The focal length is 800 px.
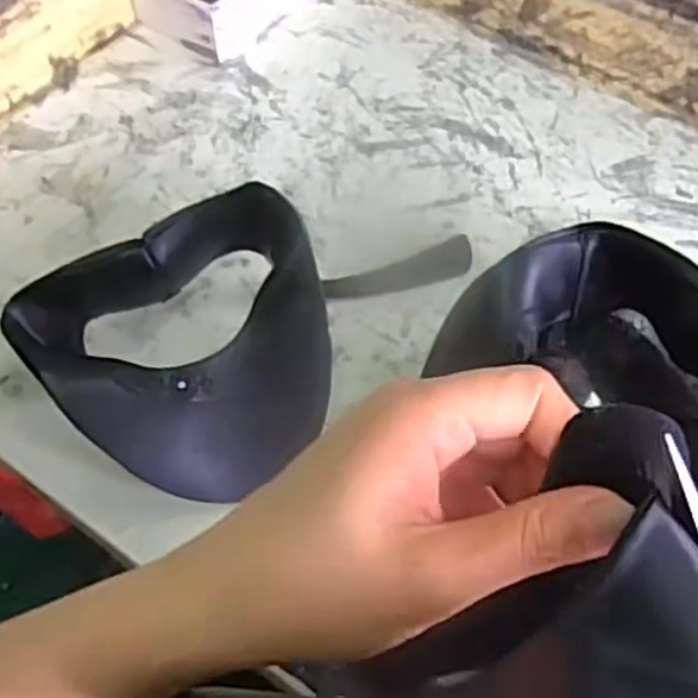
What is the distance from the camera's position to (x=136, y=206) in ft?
1.962

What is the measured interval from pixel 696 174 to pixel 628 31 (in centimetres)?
13.7

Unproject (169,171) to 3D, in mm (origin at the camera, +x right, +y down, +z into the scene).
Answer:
(-138, -136, 619)

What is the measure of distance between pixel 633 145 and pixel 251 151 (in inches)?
12.00

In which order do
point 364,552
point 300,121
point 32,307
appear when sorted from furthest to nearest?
point 300,121 → point 32,307 → point 364,552

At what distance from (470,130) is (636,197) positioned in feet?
0.462

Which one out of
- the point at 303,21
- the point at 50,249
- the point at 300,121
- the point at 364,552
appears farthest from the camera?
the point at 303,21

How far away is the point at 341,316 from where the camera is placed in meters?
0.546

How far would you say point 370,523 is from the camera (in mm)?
216

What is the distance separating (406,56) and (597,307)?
33.1 centimetres

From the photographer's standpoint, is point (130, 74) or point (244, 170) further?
point (130, 74)

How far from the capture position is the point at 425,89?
67.5cm

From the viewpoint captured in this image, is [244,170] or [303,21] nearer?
[244,170]

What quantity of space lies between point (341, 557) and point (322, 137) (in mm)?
480

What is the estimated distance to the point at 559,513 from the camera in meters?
0.217

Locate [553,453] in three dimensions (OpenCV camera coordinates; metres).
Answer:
(0.060, 0.031, 0.234)

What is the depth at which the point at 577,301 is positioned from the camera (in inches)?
18.90

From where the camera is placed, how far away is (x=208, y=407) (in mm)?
459

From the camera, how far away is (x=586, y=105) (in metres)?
0.668

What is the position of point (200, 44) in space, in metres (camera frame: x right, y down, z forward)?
(-0.126, -0.258, 0.683)

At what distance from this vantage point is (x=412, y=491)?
0.220 meters

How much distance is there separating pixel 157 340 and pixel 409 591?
0.348 metres

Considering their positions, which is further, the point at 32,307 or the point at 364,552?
the point at 32,307
